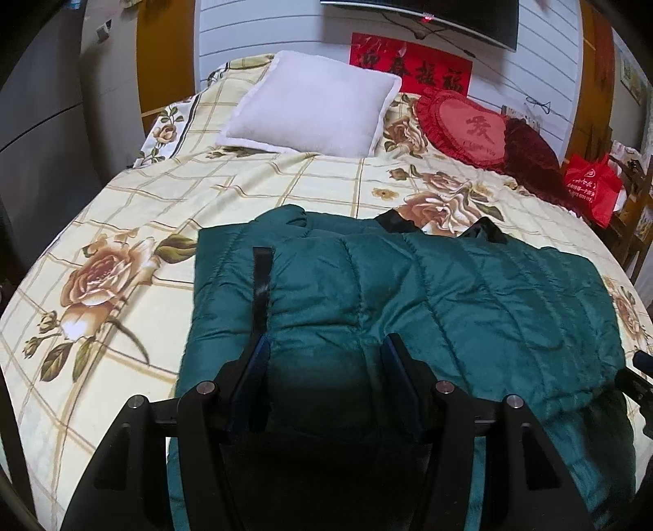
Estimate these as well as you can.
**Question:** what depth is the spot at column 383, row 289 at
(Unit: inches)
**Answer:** 5 inches

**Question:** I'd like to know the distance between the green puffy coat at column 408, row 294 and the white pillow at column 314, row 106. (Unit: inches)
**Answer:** 22 inches

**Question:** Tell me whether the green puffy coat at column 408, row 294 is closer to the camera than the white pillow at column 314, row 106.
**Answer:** yes

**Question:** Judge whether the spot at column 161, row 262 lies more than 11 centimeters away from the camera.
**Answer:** yes

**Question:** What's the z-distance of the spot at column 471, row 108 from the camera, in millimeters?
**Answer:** 690 millimeters

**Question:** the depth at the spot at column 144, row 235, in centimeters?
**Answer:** 28 centimeters

